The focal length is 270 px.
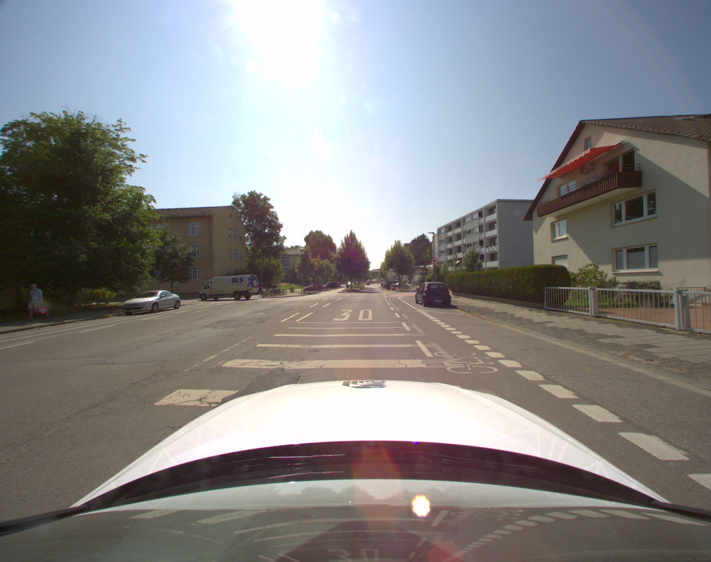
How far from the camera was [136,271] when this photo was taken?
64.0 ft

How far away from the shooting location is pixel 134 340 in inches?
309

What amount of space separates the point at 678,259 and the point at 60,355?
23452 mm

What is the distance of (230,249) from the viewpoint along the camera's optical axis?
1894 inches

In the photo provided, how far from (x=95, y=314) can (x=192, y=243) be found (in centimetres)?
3039

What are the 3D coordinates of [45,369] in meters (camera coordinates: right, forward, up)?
(-6.05, 5.11, -1.71)

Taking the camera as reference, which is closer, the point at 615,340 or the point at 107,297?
the point at 615,340

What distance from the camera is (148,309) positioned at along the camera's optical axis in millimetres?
16002

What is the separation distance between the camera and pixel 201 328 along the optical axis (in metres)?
9.46

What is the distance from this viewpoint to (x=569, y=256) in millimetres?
19941

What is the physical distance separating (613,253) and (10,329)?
1197 inches

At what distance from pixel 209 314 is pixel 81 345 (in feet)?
22.5

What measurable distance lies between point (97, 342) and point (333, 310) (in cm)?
902

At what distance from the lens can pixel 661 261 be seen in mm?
13601

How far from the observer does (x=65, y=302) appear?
2063 cm

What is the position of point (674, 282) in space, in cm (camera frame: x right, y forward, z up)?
(1541, 1306, -13)

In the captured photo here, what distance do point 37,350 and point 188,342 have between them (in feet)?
12.0

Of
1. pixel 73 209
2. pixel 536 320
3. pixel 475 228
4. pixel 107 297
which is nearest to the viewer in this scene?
pixel 536 320

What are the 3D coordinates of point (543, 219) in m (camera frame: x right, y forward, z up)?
(15.70, 22.82, 5.10)

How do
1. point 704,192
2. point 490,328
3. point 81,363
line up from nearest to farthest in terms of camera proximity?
point 81,363 → point 490,328 → point 704,192

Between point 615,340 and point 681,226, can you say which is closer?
point 615,340

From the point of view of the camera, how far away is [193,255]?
36.6 m

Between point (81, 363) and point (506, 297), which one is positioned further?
point (506, 297)
